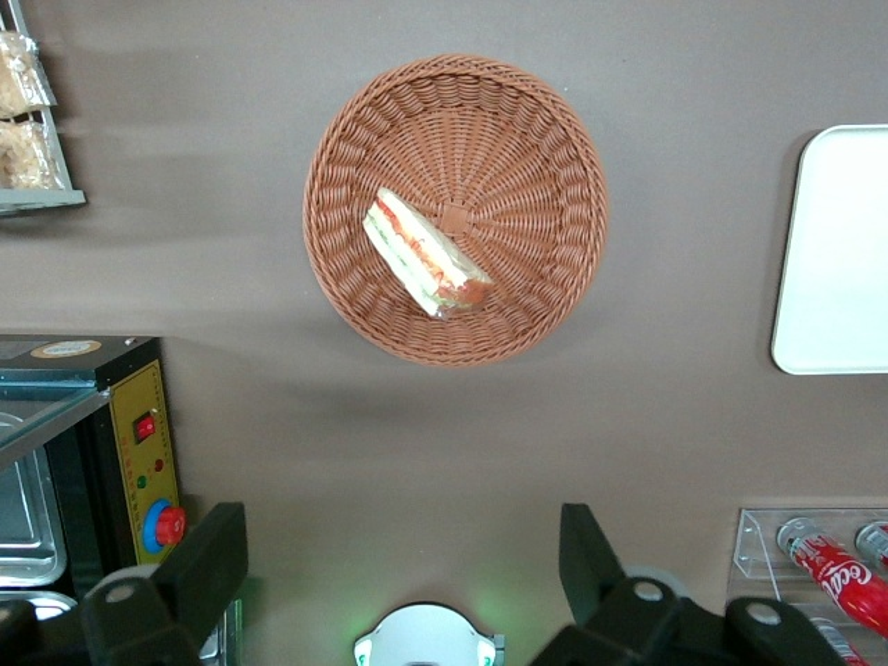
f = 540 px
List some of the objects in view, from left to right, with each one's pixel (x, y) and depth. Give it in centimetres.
black toaster oven: [89, 479], 50.9 cm
wrapped bread package: [430, 267], 47.6 cm
brown wicker basket: [486, 149], 53.8 cm
clear plastic bin: [759, 568], 68.5 cm
white tray: [833, 314], 59.4 cm
red soda can: [856, 590], 55.8 cm

